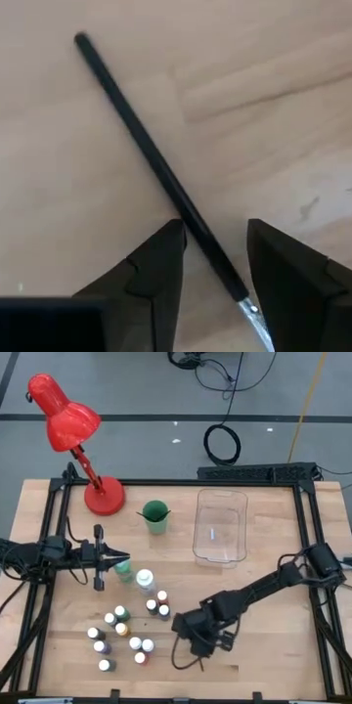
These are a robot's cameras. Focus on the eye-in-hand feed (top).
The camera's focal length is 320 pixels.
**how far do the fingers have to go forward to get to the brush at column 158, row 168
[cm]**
0.8 cm

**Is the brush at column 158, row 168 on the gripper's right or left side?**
left

